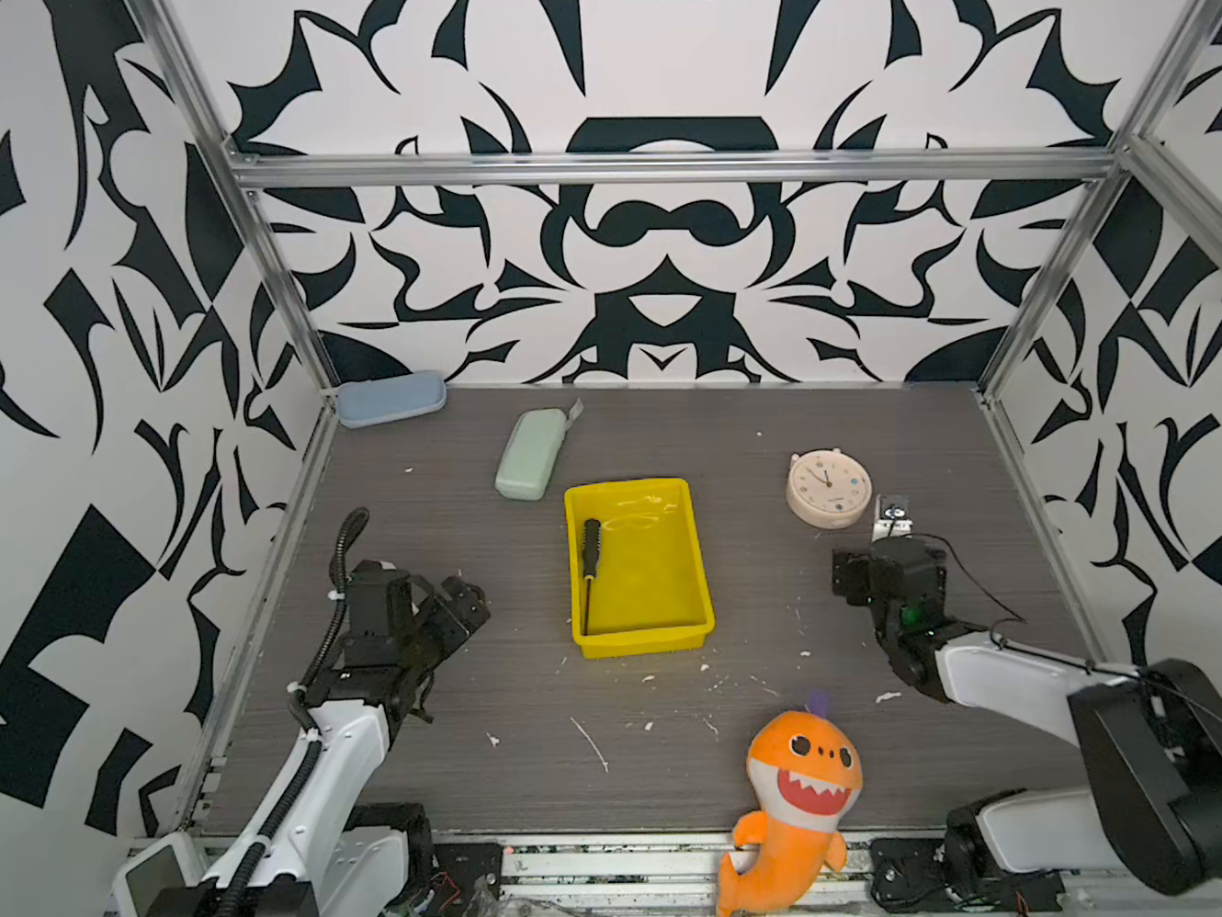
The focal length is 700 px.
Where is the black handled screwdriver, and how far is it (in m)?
(593, 526), 1.026 m
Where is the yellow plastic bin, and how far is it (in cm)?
(637, 567), 101.6 cm
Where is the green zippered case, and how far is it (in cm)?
(528, 462), 108.5 cm
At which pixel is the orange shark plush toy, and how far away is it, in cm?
(802, 762), 75.6 cm
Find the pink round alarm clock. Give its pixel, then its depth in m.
(826, 487), 1.070 m
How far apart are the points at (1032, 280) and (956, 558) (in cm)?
57.7
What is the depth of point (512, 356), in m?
1.24
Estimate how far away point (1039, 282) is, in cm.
110.6
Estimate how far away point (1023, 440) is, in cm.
120.6
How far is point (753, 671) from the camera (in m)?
0.91
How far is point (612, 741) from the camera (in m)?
0.85
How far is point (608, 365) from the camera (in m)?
1.25
